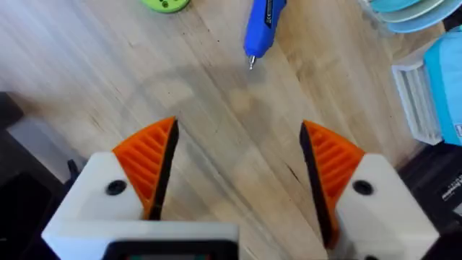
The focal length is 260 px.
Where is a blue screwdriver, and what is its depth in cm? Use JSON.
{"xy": [257, 39], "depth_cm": 42.0}
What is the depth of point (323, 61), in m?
0.499
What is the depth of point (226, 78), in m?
0.468
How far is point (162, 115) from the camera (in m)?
0.460
